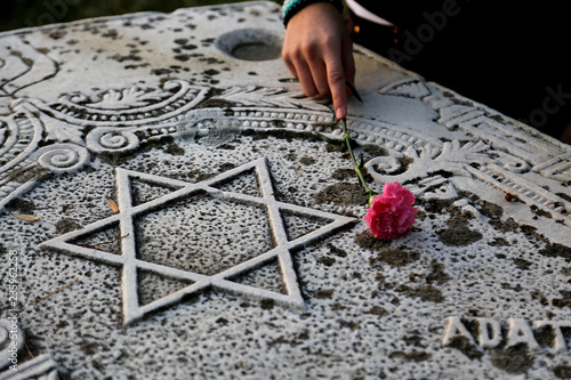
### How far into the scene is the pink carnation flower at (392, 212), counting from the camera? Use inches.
33.7 inches

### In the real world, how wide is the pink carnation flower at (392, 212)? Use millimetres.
56 millimetres

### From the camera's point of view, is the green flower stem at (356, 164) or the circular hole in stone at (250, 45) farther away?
the circular hole in stone

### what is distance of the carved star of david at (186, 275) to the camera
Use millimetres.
838 millimetres

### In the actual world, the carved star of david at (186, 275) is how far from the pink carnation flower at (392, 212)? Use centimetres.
20.6 centimetres

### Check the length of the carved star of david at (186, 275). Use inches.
12.1 inches

